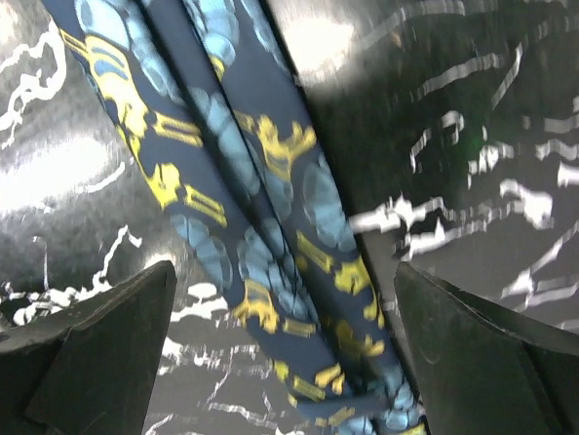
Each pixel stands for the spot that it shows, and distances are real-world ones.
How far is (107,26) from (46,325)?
94mm

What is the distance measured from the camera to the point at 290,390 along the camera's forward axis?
7.20 inches

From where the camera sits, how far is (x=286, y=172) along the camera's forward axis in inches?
5.65

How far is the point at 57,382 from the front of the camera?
7.3 cm

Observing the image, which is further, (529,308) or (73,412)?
(529,308)

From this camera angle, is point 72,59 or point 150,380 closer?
point 150,380

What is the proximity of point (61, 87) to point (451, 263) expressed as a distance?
0.171 meters

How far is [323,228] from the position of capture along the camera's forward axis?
14.8 centimetres

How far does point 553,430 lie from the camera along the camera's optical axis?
0.211ft

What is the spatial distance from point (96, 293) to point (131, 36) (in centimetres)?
13.6

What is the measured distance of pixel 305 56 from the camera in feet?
0.422

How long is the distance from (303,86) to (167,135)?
5.1 centimetres

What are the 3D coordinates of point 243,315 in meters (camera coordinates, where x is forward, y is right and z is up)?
(0.171, -0.021, -0.044)

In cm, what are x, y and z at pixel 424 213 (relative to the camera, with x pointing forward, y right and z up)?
(14.6, 5.2, 0.2)

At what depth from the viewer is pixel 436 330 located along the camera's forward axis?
0.108m

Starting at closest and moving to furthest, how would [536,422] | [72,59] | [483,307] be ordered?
[536,422] → [483,307] → [72,59]

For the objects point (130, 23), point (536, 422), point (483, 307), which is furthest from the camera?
point (130, 23)

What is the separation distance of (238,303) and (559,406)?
0.416 ft

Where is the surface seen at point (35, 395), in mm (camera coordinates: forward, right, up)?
(67, -45, -32)

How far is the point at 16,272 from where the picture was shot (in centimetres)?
20.7

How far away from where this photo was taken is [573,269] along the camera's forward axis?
5.69 inches

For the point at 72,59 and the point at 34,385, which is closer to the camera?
the point at 34,385

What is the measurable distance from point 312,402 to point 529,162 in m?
0.138
